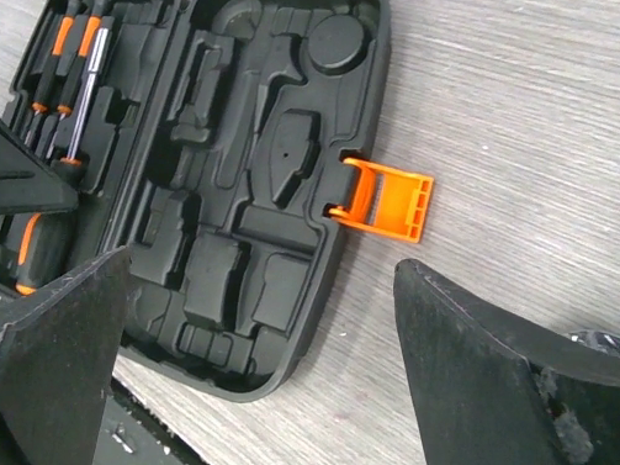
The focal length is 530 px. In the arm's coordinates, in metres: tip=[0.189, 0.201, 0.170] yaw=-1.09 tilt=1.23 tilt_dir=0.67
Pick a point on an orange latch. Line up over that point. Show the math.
Orange latch: at (383, 205)
Spot straight below the gripper: (398, 316)
Offset right in the image ~ -0.002 m
Offset up in the image ~ 0.060 m
Image right, in the arm's axes = (cos(yaw), sin(yaw)) = (cos(-1.09), sin(-1.09)) = (0.462, -0.887)
Image up, in the arm's axes = (-sin(yaw), cos(yaw)) = (0.887, 0.462)
Move = offset right * image right + offset up * image up = -0.002 * (0.462, -0.887) + 0.060 * (0.887, 0.462) = (0.052, 0.029) m
New position = tip + move = (0.189, 0.201) + (0.052, 0.029) = (0.241, 0.230) m
Length of the move = sqrt(0.052**2 + 0.029**2) = 0.060 m
Lined up to begin with (within 0.02 m)? 0.060 >= 0.02, so no
